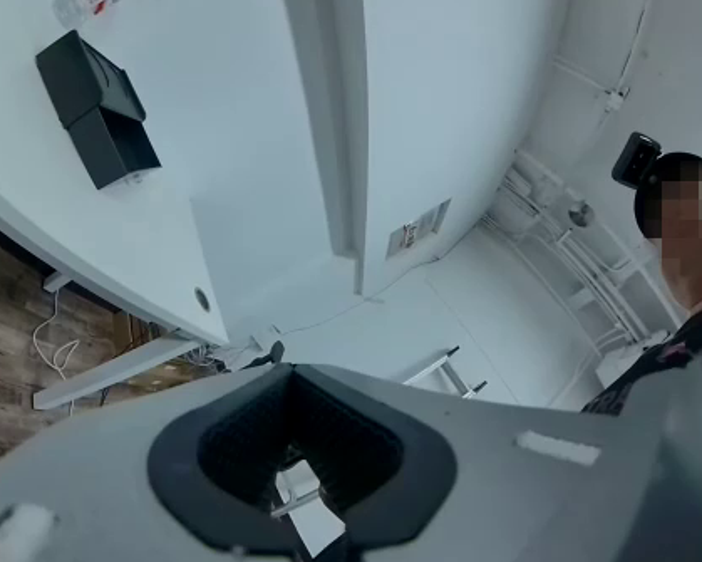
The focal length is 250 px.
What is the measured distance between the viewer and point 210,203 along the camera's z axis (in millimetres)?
859

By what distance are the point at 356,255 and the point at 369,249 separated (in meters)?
0.237

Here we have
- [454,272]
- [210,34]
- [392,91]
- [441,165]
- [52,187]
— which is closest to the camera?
[52,187]

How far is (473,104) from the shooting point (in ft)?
3.601

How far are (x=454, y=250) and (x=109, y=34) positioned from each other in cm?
302.3

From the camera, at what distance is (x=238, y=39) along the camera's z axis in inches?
18.19

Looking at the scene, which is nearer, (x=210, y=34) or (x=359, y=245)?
(x=210, y=34)

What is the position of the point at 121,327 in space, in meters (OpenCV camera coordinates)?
(-1.091, 0.275, 0.915)

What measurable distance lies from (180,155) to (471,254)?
9.296 ft

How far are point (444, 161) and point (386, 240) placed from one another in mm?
598

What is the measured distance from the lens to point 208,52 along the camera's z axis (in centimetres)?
44.3

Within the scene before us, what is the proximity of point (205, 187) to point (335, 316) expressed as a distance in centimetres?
174.2

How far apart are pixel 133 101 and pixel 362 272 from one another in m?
1.707

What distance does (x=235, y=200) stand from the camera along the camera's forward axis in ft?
3.031

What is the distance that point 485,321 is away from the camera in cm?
246.6

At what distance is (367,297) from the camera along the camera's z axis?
2428 mm

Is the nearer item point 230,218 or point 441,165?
point 230,218

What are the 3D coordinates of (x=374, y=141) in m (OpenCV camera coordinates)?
(0.110, -0.529, 0.902)

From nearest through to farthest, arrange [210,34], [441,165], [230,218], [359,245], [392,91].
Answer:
[210,34] → [392,91] → [230,218] → [441,165] → [359,245]

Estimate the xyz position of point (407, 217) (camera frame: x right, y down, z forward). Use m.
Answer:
(0.365, -0.391, 1.583)

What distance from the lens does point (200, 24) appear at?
1.209 ft

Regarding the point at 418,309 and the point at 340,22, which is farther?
the point at 418,309

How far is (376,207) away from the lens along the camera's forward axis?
128.4 cm
